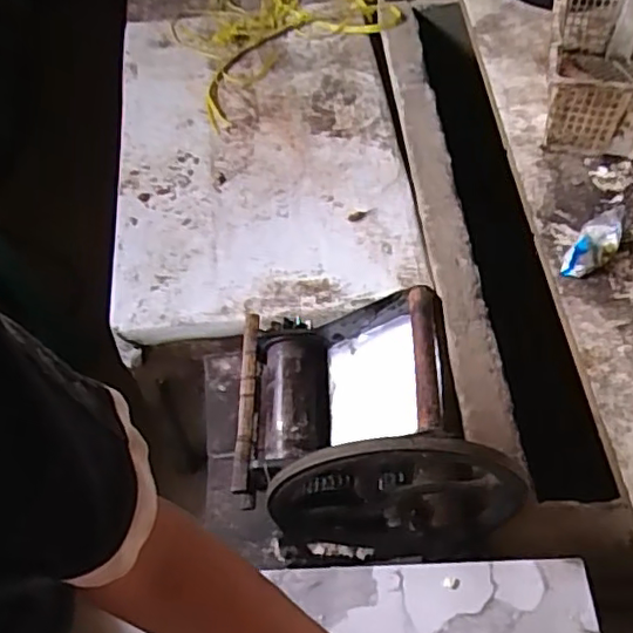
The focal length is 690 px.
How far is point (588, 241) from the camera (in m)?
1.06
